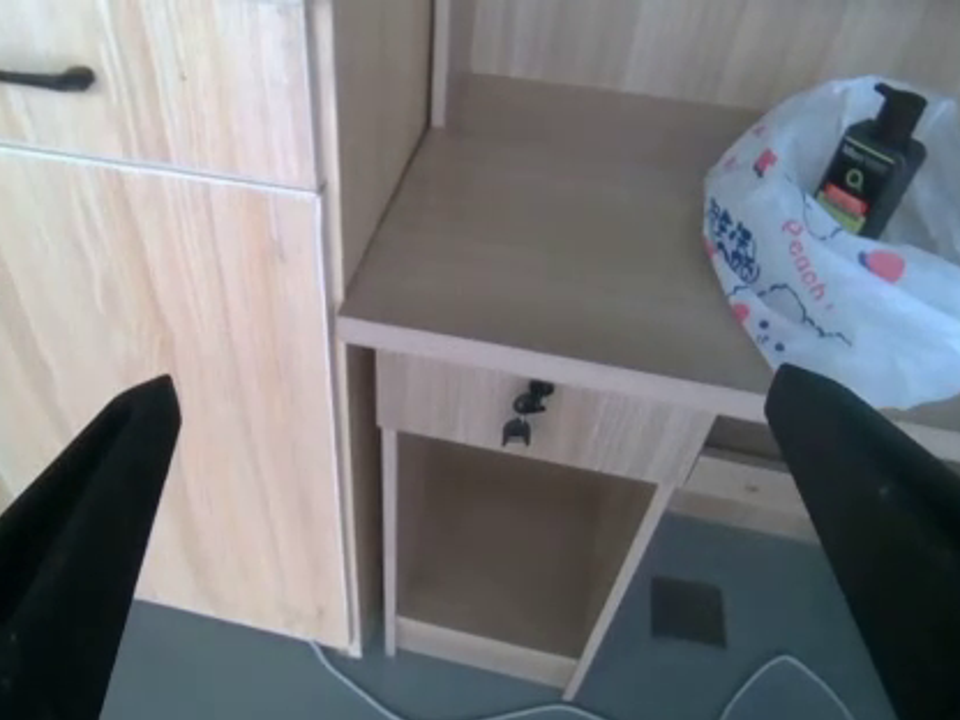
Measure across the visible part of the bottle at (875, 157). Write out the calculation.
Actual span ~ 5.6 cm
Edges: (844, 140), (910, 177)
Apparent span = sqrt((910 - 844)**2 + (177 - 140)**2) = 76 px
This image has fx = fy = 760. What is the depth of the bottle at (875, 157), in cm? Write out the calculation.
Distance = focal length * actual span / apparent span = 760 * 5.6 / 76 = 56.0 cm
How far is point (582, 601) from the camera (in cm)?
96.5
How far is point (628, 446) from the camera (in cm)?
60.6
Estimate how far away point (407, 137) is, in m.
0.66
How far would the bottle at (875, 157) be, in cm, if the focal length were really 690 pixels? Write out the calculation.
Distance = focal length * actual span / apparent span = 690 * 5.6 / 76 = 50.8 cm
